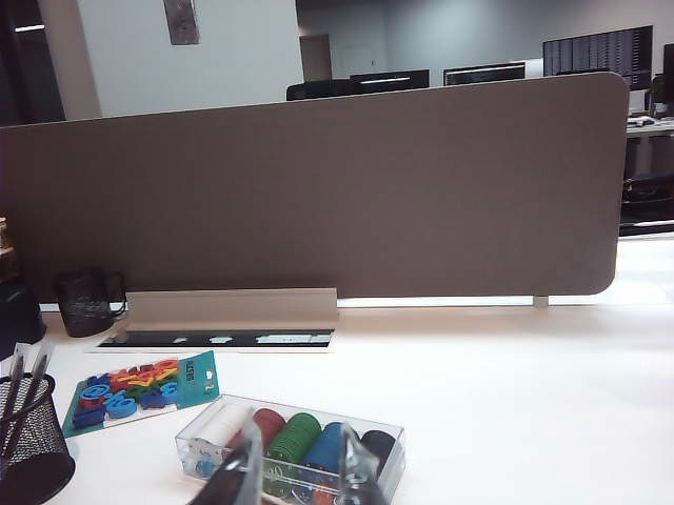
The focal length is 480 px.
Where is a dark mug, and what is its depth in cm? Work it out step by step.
Location: (85, 297)
Edges: (85, 269), (99, 332)
Apparent size = sqrt((99 - 85)^2 + (332 - 269)^2) = 65 px
True size: about 10.8 cm
Distance from the camera = focal length * true size / apparent size = 480 * 10.8 / 65 = 79.8 cm
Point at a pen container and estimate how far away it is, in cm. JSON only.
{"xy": [36, 462], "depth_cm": 43.9}
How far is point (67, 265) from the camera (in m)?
0.857
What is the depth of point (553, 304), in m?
0.766
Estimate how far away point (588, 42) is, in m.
3.632
